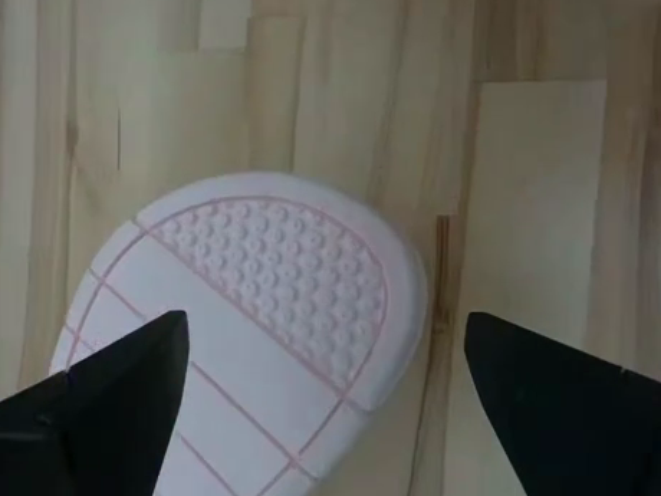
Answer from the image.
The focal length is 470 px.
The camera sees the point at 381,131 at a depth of 7.5 inches.
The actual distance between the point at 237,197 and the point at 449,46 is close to 4.2 inches.
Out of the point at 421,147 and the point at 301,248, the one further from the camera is the point at 421,147.
